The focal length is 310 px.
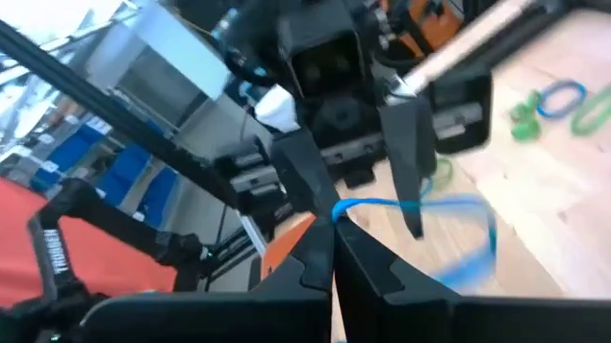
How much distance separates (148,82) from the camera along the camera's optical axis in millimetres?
4505

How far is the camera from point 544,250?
34.3cm

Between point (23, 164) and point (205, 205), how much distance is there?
5.658 feet

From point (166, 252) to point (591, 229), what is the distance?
0.815 m

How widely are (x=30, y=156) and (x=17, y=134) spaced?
365 millimetres

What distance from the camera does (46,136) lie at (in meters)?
3.137

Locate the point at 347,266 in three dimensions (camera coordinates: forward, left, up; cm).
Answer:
(8.2, -1.1, -2.5)

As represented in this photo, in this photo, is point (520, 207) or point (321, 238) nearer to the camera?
point (321, 238)

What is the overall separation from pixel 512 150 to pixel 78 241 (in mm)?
2430

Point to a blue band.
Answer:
(449, 202)

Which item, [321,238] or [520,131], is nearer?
[321,238]

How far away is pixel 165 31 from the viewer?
455.8 cm

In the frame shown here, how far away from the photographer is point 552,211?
1.181 feet

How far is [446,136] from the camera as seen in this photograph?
217 millimetres

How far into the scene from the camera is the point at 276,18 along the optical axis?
0.224 metres

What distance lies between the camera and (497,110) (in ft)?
1.663

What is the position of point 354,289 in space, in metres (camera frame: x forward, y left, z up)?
(0.077, -0.012, -0.029)

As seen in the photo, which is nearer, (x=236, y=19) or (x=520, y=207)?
(x=236, y=19)
